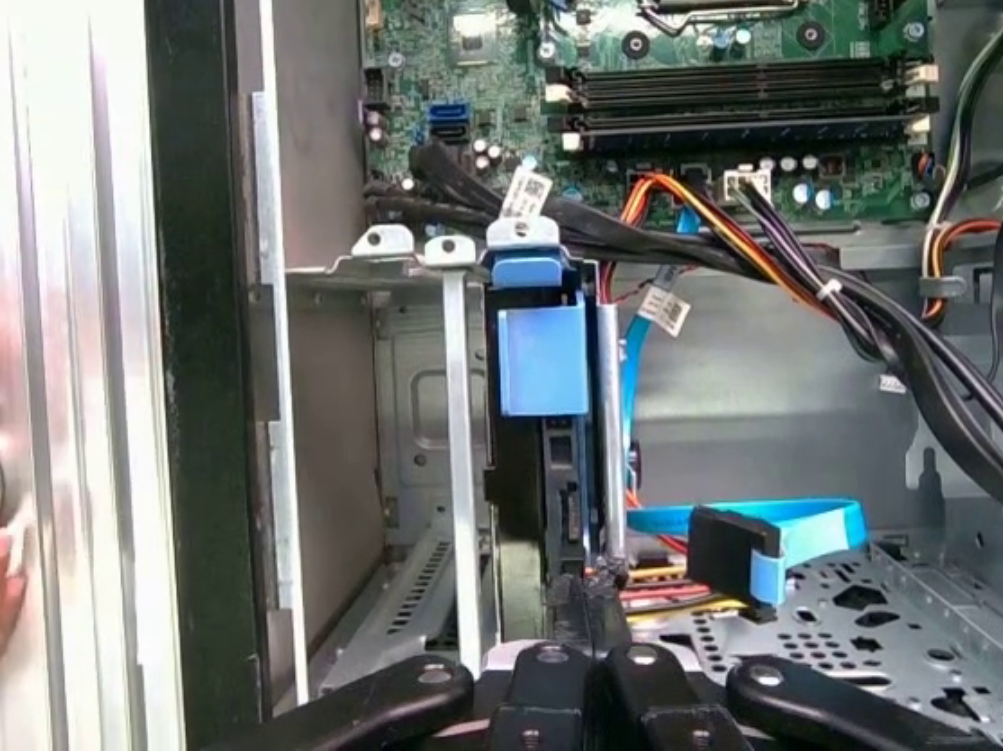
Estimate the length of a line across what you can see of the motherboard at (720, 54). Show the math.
Actual span ≈ 24.2 cm
Endpoints: (364, 54), (928, 54)
Span in pixels = 928 − 364 = 564 px
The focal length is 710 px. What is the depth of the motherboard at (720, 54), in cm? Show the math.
Depth = focal length × actual span ÷ span in pixels = 710 × 24.2 ÷ 564 = 30.5 cm
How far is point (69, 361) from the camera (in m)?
0.342
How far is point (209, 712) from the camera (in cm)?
16.0
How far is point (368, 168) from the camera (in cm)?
31.1
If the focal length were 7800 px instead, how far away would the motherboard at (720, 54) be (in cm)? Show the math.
Depth = focal length × actual span ÷ span in pixels = 7800 × 24.2 ÷ 564 = 334.7 cm
